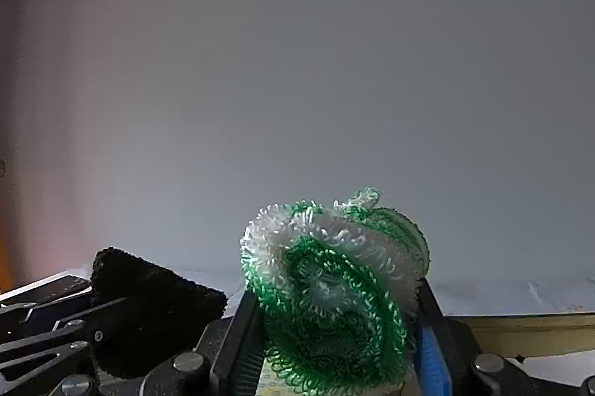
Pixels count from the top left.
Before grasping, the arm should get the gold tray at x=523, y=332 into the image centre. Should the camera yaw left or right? right
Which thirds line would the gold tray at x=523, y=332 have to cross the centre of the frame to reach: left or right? left
